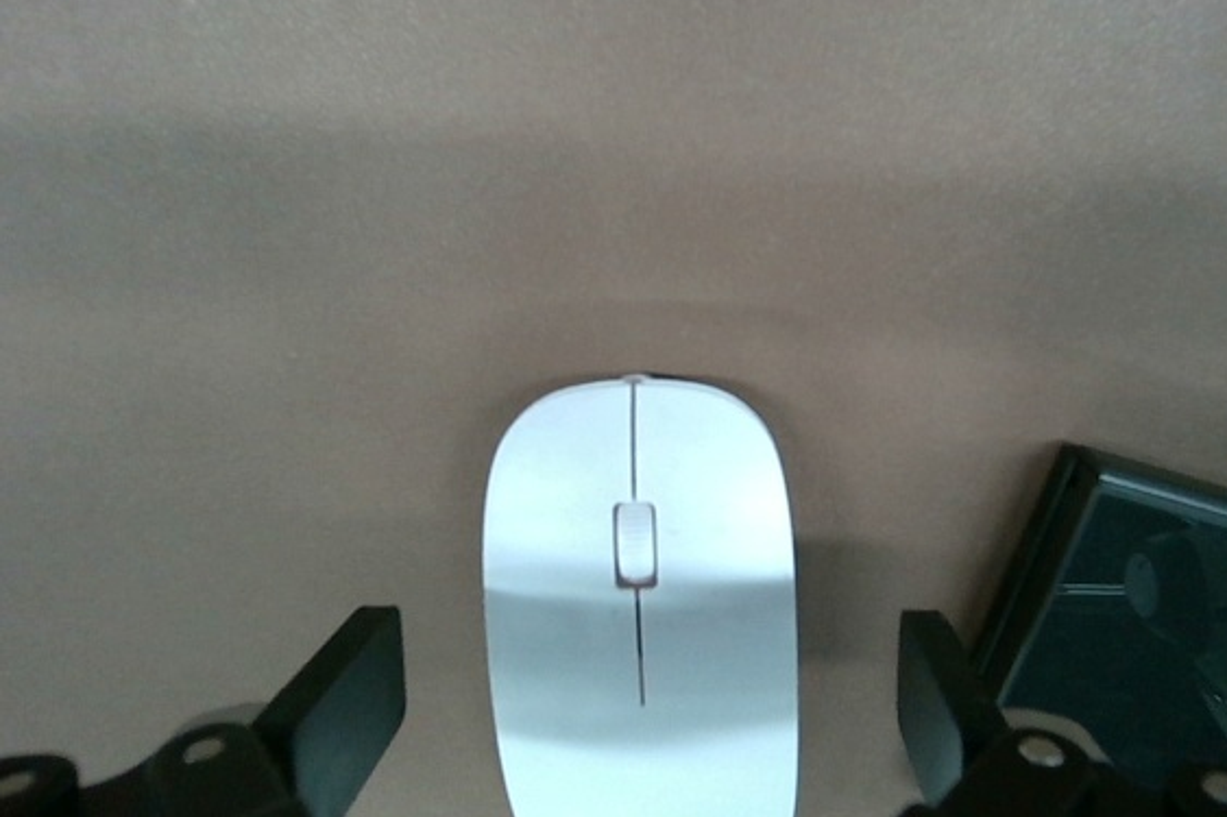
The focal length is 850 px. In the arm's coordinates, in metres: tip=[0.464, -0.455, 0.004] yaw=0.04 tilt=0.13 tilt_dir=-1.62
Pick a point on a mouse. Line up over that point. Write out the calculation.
Mouse: pixel (641, 617)
Going straight down, the gripper lands at: (651, 659)
Gap right in the picture ≈ -0.001 m
Gap up in the picture ≈ 0.015 m
Picture right, in the arm's axes = (cos(yaw), sin(yaw)) = (cos(0.04), sin(0.04)) = (0.999, 0.040)
Picture up, in the arm's axes = (-sin(yaw), cos(yaw)) = (-0.040, 0.999)
Move = gap right × picture right + gap up × picture up = -0.001 × (0.999, 0.040) + 0.015 × (-0.040, 0.999) = (-0.002, 0.015) m
Goal = tip + move = (0.464, -0.455) + (-0.002, 0.015) = (0.462, -0.440) m
Length of the move = √((-0.002)² + 0.015²) = 0.015 m
Lined up before moving (within 0.02 m)? 0.015 < 0.02, so yes
